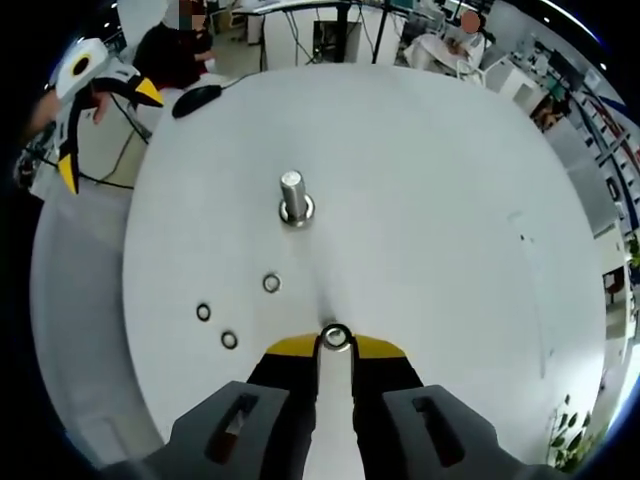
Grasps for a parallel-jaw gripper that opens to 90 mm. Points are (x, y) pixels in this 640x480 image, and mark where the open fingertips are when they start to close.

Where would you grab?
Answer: [[273, 194], [318, 206]]

